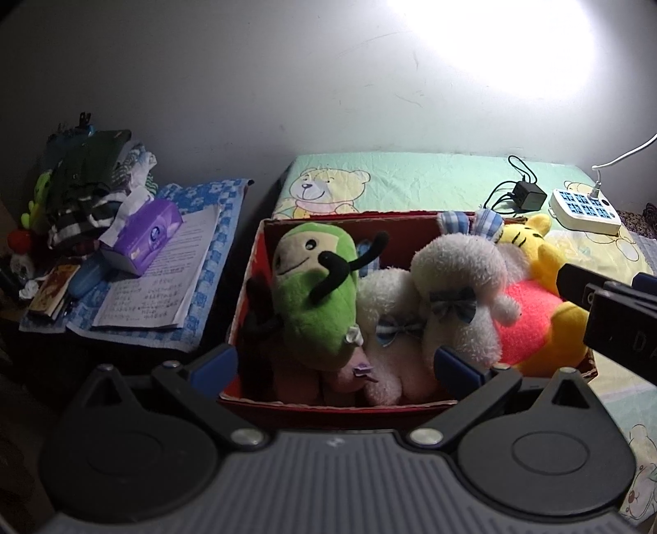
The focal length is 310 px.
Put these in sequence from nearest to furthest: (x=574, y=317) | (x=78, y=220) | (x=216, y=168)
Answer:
1. (x=574, y=317)
2. (x=78, y=220)
3. (x=216, y=168)

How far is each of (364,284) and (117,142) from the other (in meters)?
0.596

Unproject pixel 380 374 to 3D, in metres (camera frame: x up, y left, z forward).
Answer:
(-0.081, -0.034, 0.236)

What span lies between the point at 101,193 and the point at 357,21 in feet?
1.940

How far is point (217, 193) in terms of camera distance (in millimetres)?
605

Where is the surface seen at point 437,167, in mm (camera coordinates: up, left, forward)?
(225, -209, 601)

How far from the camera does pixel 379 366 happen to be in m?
0.239

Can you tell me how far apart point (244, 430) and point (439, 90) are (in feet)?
2.206

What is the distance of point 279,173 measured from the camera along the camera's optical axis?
709 mm

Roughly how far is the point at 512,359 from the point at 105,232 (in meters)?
0.652

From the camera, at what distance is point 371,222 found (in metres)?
0.297

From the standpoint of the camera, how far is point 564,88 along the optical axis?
1.516 ft

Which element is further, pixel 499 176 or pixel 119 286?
pixel 499 176

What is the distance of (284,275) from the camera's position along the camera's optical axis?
22.5cm

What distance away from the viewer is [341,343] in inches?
7.77

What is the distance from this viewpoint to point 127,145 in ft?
1.642

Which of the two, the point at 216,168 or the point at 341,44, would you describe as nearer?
the point at 341,44

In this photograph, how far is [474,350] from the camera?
198 mm

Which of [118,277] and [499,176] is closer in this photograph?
[118,277]

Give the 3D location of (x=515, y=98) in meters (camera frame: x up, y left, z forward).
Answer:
(0.389, -0.392, 0.514)

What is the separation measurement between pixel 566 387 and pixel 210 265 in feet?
1.589

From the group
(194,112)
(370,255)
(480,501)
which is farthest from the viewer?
(194,112)

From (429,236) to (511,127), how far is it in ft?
1.658
